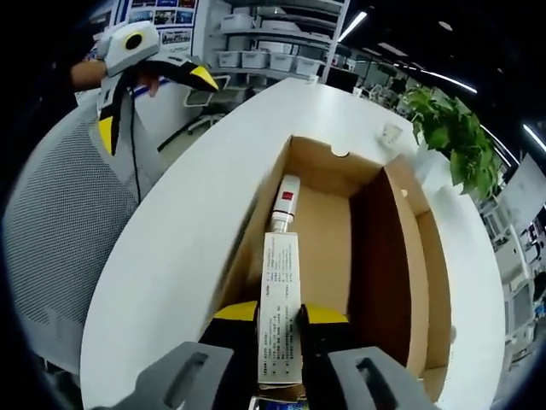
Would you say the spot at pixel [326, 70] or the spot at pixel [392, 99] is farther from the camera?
the spot at pixel [392, 99]

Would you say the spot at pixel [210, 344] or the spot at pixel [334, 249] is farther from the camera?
the spot at pixel [334, 249]

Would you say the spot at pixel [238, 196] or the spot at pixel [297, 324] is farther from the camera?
the spot at pixel [238, 196]

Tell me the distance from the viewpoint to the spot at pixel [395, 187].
226 mm

